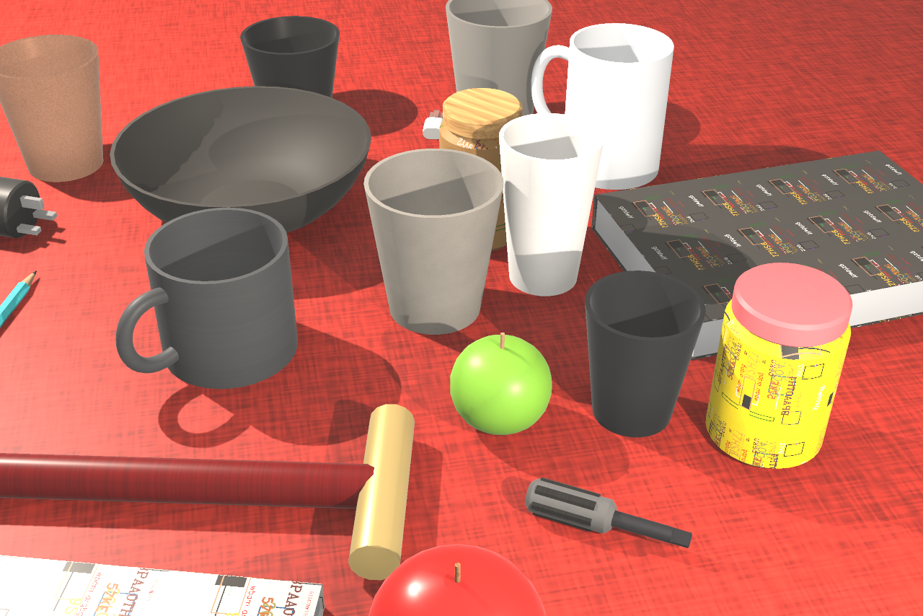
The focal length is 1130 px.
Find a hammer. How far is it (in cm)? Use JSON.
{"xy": [248, 485], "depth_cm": 61.7}
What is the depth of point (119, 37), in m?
1.172
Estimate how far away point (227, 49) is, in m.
1.148
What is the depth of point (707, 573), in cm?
59.6
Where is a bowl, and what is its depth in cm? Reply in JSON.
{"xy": [243, 154], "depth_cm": 93.6}
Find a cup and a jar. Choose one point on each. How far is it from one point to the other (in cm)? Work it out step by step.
Cup: pixel (547, 198), depth ≈ 74.4 cm
Jar: pixel (779, 364), depth ≈ 60.9 cm
Offset across the image ≈ 15.4 cm
Depth offset = 74.4 - 60.9 = 13.5 cm
Straight-line distance = sqrt(offset across the image^2 + depth offset^2) = sqrt(15.4^2 + 13.5^2) = 20.5 cm
